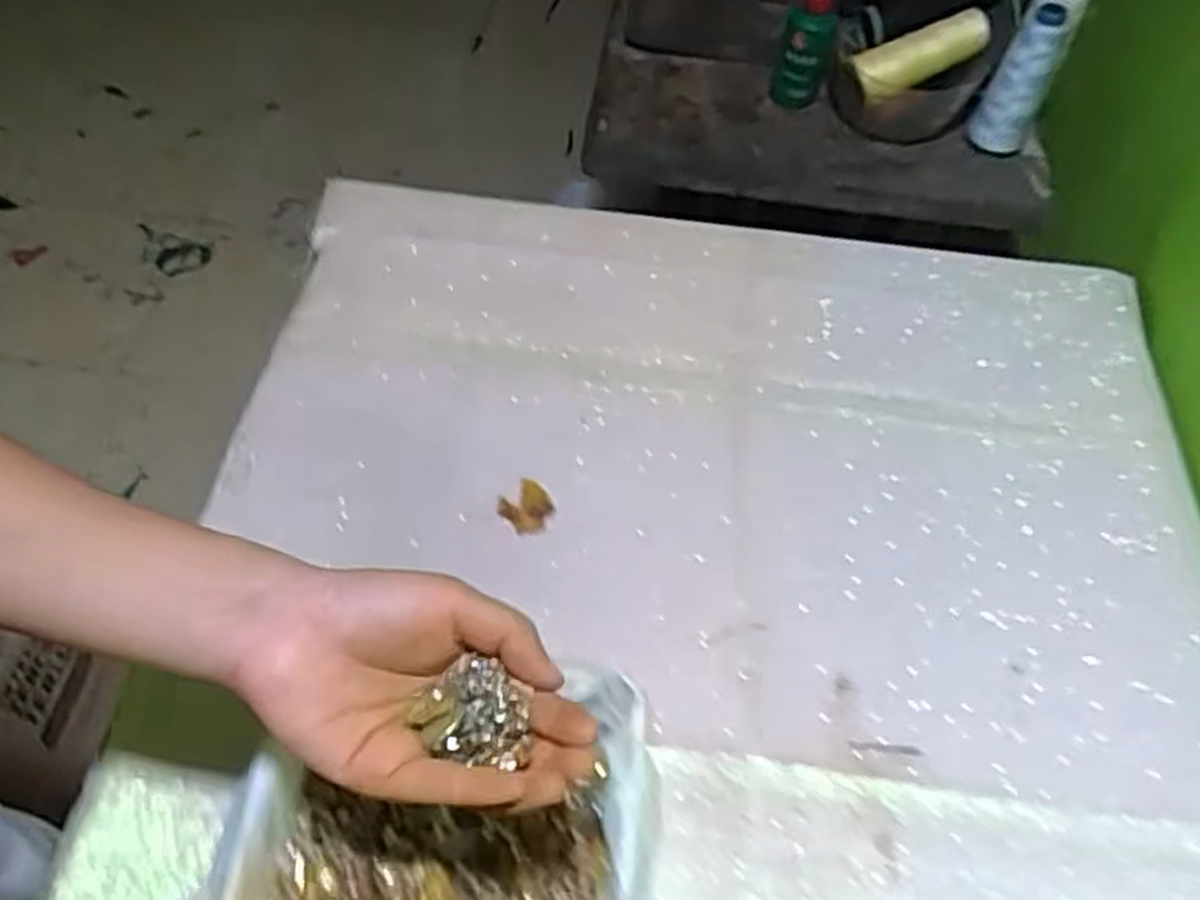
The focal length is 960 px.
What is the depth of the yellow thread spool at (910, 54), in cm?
79.0
